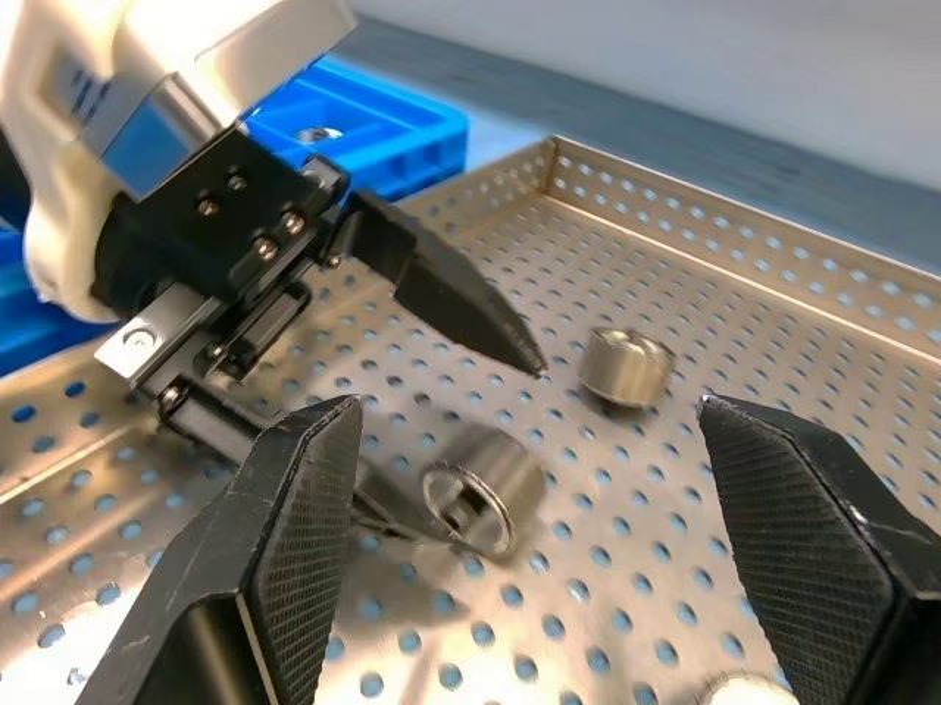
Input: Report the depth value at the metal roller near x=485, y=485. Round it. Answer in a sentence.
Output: In this image, the depth of the metal roller near x=485, y=485 is roughly 0.17 m.
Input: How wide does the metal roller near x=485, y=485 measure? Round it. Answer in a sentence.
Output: Side to side, the width of the metal roller near x=485, y=485 is about 0.03 m.
